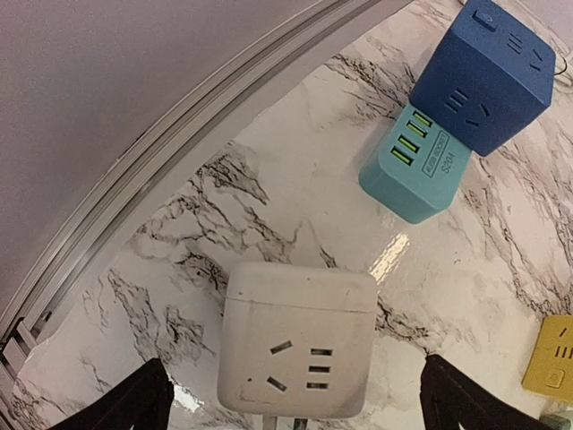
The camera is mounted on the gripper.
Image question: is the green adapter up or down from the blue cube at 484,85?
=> Down.
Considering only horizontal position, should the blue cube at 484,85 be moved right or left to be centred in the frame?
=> Left.
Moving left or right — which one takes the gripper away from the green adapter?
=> Left.
